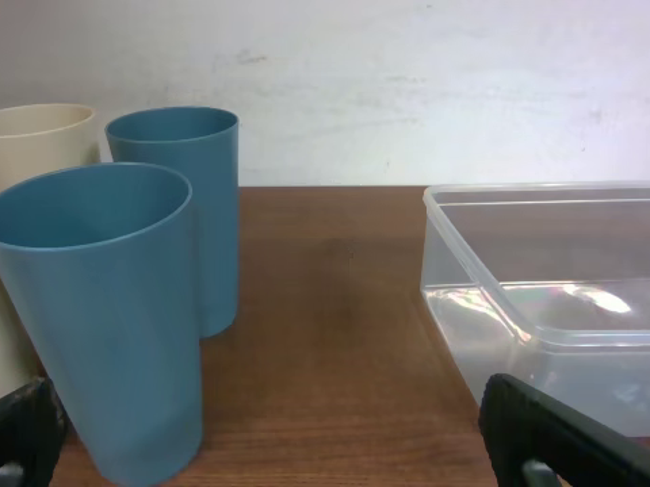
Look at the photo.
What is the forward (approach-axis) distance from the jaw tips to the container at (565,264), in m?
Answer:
For the fingertips to be even with the container at (565,264), the arm must advance 0.285 metres.
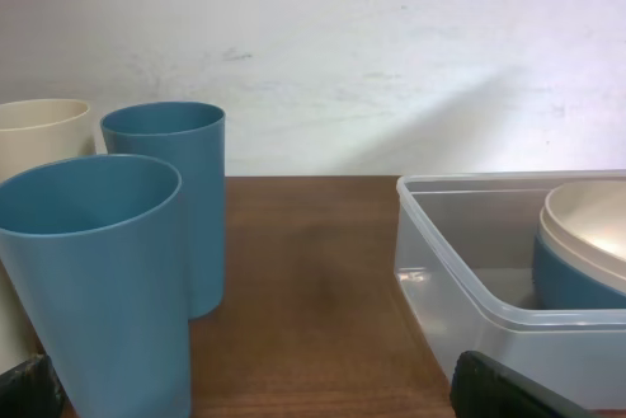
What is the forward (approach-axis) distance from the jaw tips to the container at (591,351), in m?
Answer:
For the fingertips to be even with the container at (591,351), the arm must advance 0.108 metres.
